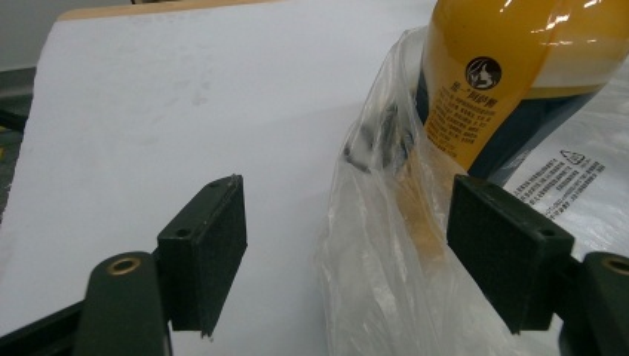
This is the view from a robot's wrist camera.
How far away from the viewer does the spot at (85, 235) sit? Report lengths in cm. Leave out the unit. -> 17.9
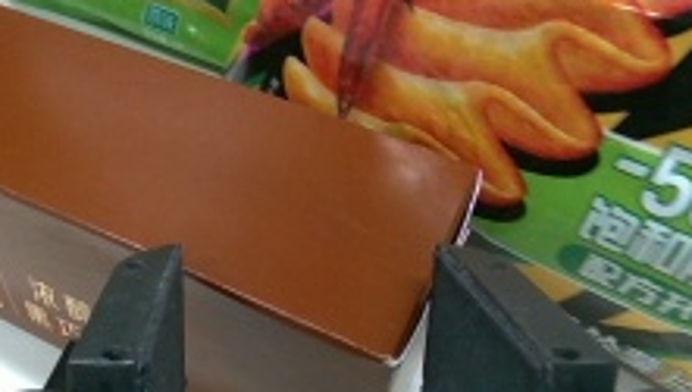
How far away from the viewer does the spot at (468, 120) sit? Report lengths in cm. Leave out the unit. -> 13.9
